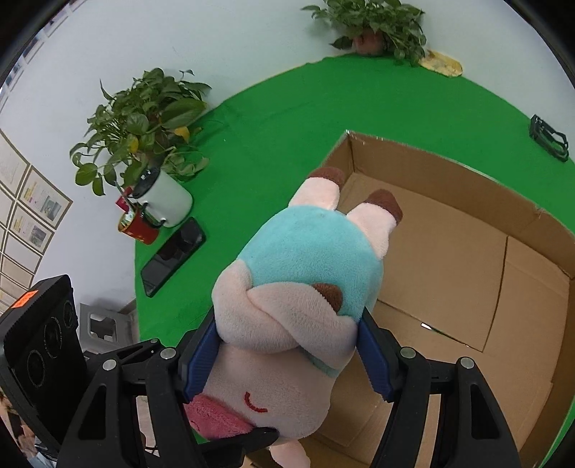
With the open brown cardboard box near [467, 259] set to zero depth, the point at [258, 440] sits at -13 cm.
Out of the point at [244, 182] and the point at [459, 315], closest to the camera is the point at [459, 315].
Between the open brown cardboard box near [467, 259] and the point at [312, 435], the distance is 28 cm.
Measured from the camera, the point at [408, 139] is 33 cm away.
